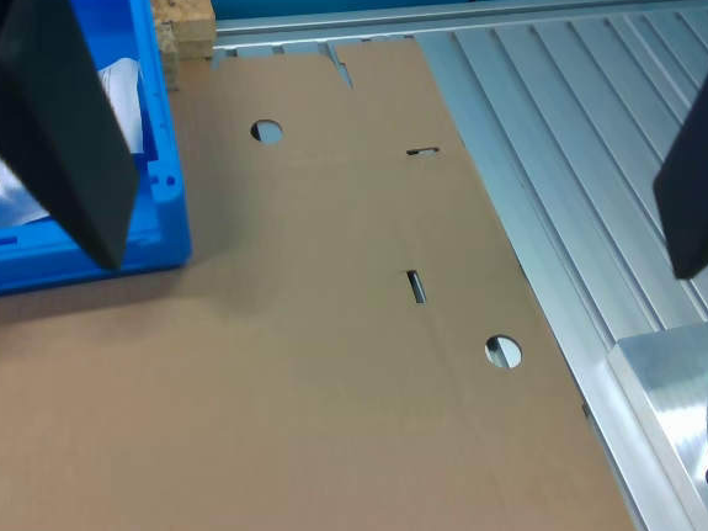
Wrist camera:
Nearer to camera: the spot at (605, 387), or the spot at (80, 6)?
Answer:
The spot at (605, 387).
please estimate depth for the spot at (392, 49)
Answer in meters.
Answer:
About 0.670 meters.
How far back from the lens is the spot at (627, 276), in meters?
Answer:
About 0.549 meters.
